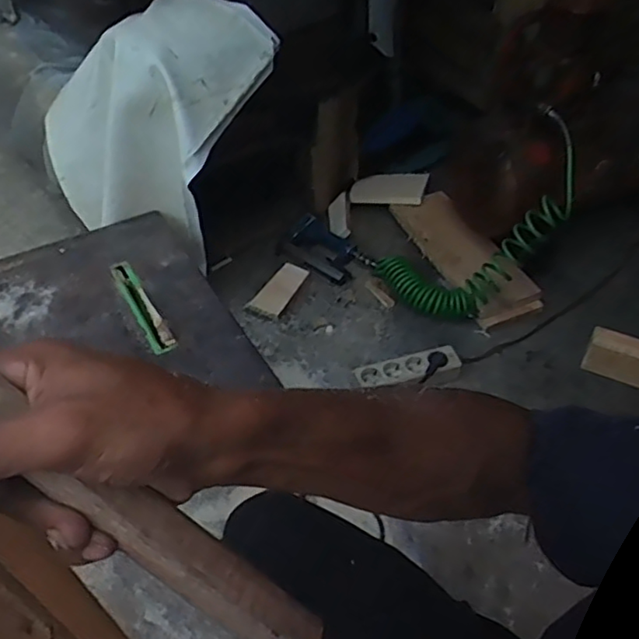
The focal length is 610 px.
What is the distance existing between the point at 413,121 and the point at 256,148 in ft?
1.62

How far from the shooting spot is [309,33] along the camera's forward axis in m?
1.05

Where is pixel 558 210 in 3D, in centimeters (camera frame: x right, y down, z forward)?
(41.7, -19.0, 106.9)

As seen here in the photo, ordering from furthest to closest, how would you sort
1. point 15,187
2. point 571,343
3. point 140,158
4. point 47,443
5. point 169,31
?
point 15,187 > point 571,343 > point 140,158 > point 169,31 > point 47,443

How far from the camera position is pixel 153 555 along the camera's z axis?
0.28m

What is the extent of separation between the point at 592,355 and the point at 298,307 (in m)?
0.62

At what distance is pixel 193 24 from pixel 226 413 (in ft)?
2.74

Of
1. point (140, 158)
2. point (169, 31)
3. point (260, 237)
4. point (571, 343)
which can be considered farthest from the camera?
point (260, 237)

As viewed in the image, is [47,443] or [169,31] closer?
[47,443]

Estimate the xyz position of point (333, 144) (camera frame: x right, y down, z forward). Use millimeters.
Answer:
(31, -377, 1319)

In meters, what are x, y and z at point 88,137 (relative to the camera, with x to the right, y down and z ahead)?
(-0.410, -0.323, 1.087)

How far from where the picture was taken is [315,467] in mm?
318

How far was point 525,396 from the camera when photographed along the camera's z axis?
3.569 feet

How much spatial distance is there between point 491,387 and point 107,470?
93.4cm

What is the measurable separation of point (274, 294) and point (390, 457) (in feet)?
3.08

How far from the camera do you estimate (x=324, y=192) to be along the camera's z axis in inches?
54.87

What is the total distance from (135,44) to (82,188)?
1.067 ft

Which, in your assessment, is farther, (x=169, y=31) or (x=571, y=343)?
(x=571, y=343)

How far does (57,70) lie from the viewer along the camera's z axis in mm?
1190

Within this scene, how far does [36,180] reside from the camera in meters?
1.54

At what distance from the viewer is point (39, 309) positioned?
0.93 meters

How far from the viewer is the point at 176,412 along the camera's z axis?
0.851 feet

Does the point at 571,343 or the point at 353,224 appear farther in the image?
the point at 353,224
